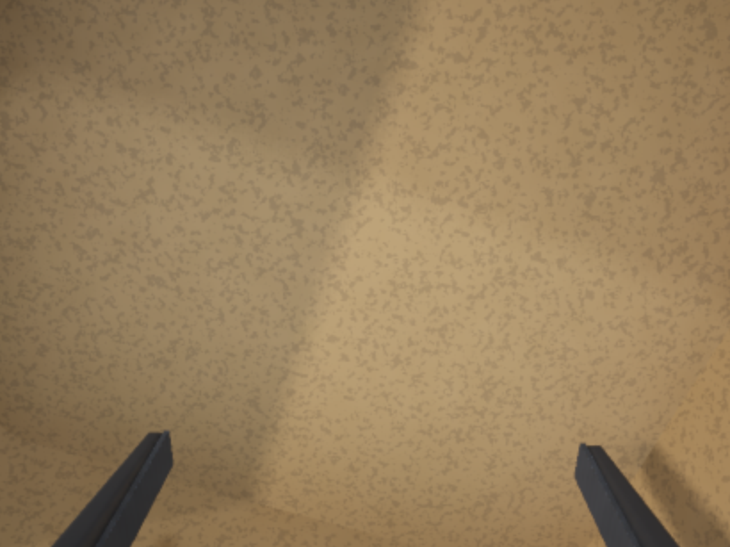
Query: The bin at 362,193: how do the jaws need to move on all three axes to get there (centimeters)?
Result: Approximately 0.4 cm to the left, 4.2 cm up and 6.2 cm forward.
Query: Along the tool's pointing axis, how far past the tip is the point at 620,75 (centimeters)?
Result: The point at 620,75 is 6.3 cm ahead.
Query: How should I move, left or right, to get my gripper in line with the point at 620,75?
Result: Pretty sure it's right.
